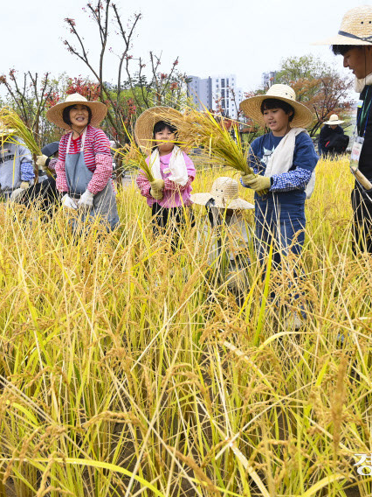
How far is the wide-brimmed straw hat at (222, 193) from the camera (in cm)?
277.9
